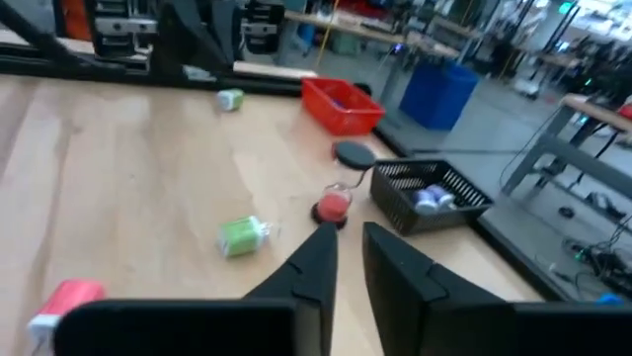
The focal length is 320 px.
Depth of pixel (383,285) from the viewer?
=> ~0.08 m
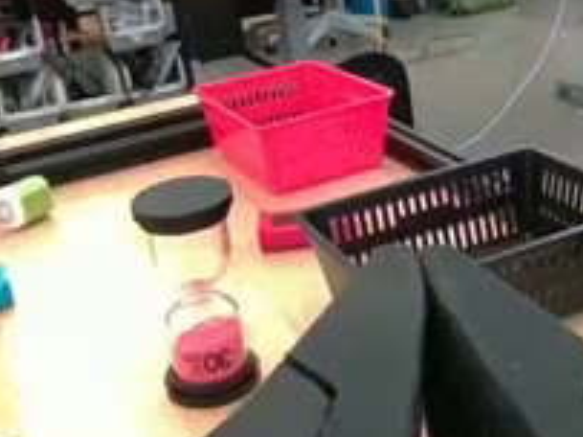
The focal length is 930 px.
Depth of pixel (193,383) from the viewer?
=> ~0.44 m
